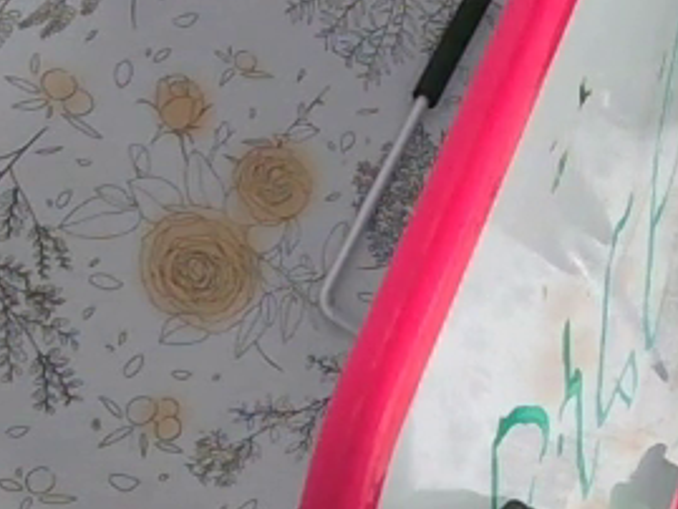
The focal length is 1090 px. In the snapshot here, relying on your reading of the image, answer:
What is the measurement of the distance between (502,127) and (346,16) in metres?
0.311

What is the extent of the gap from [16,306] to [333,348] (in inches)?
4.00

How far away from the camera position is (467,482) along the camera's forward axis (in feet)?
0.396

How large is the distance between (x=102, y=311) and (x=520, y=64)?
254 millimetres

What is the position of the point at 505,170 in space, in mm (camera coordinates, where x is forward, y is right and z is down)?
(107, 17, -8)

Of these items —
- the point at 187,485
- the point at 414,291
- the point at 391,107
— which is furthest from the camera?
the point at 391,107

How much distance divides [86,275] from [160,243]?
26 millimetres

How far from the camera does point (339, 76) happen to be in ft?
1.313

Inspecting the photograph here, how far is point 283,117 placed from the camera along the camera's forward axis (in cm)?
38.8

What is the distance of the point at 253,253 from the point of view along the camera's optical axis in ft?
1.208

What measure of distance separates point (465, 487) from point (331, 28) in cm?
30.5

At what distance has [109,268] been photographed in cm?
34.9

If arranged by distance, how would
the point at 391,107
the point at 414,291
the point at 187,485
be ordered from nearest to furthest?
the point at 414,291 → the point at 187,485 → the point at 391,107

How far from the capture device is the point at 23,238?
343 millimetres

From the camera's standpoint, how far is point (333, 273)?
0.374 m

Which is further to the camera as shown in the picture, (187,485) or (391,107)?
(391,107)

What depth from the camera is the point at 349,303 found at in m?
0.375

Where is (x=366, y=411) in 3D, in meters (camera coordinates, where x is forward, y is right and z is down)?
(0.094, 0.003, 0.014)

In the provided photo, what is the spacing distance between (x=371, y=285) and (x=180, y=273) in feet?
0.217

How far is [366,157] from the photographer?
0.395 m

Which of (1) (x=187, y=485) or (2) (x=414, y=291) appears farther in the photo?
(1) (x=187, y=485)

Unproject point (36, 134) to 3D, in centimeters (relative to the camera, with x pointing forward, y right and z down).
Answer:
(35.4, -9.3, -3.6)

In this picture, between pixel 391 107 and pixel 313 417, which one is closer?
pixel 313 417
